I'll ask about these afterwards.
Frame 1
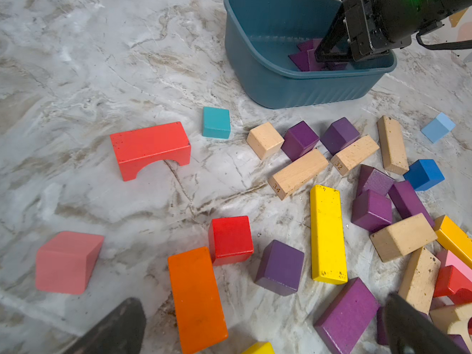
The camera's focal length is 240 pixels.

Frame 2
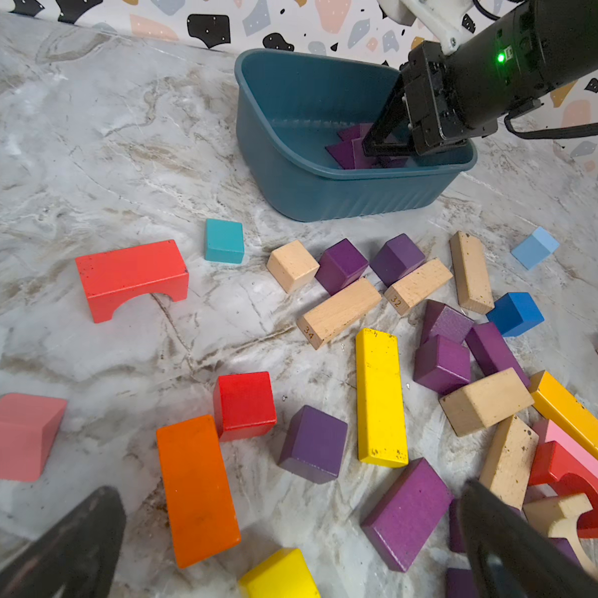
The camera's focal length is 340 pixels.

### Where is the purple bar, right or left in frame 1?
right

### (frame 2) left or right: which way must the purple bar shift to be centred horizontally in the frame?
left

